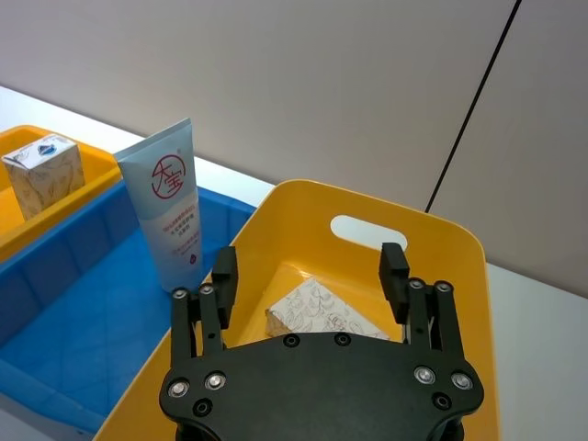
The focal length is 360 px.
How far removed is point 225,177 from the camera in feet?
1.769

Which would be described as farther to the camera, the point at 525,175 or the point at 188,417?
the point at 525,175

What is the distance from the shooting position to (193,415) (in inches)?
3.95

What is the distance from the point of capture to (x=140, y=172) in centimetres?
26.4

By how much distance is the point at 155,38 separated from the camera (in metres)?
0.461

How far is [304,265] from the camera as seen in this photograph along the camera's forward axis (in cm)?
40.6

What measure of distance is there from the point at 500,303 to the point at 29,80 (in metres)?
0.823

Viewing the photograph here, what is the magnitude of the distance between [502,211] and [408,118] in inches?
5.56

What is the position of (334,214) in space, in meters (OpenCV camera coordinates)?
(0.037, -0.003, 0.343)

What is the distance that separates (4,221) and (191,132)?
31.7 centimetres

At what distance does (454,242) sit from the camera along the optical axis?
303mm

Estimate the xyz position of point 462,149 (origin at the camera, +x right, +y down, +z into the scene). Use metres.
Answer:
(0.167, -0.069, 0.360)

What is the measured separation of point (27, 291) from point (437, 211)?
426 millimetres

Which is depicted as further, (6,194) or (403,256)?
(6,194)

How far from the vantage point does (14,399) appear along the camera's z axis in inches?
9.10

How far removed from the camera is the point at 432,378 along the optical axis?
108 mm

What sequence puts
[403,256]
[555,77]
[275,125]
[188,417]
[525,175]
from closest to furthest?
[188,417], [403,256], [555,77], [525,175], [275,125]

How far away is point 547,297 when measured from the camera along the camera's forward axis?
39.3cm

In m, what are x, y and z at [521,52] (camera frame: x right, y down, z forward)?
(0.184, -0.135, 0.292)

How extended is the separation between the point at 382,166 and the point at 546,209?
16.9 cm

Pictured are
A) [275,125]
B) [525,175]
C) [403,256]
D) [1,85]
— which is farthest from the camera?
[1,85]

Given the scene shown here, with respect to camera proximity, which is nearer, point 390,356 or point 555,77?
point 390,356

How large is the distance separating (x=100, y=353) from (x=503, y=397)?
14.19 inches
